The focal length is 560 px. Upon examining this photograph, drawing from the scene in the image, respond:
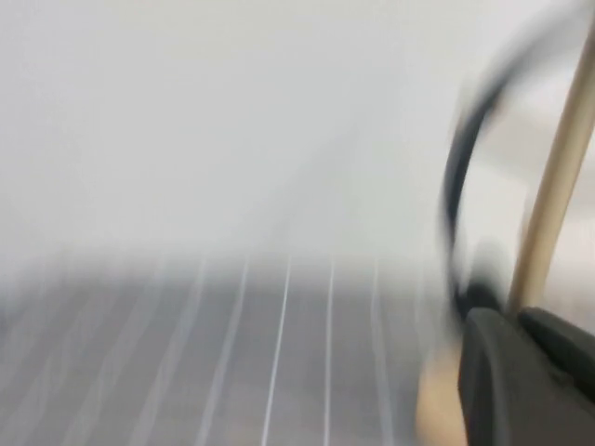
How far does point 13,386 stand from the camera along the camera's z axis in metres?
0.52

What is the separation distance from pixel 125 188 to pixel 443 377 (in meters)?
0.42

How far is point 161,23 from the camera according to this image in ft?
1.95

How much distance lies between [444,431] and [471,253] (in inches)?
11.32

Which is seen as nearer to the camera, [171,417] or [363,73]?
[171,417]

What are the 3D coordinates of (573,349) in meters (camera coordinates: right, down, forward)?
(0.045, 0.020, 0.094)

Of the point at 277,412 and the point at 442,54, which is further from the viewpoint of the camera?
the point at 442,54

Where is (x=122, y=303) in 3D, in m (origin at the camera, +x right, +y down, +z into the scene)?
(-0.201, 0.085, 0.643)

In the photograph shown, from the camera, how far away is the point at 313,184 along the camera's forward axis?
0.66m

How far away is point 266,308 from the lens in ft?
2.07

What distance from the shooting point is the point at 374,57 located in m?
0.60

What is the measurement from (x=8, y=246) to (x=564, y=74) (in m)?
0.68

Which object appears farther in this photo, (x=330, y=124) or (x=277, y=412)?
(x=330, y=124)

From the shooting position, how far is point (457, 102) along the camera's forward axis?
0.61 metres

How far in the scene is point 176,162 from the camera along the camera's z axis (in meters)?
0.66

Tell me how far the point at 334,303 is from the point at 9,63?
17.54 inches

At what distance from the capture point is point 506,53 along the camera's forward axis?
0.59m

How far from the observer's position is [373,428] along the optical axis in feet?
1.55

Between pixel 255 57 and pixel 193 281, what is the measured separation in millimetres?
272

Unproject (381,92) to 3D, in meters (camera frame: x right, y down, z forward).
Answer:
(0.088, -0.147, 0.611)
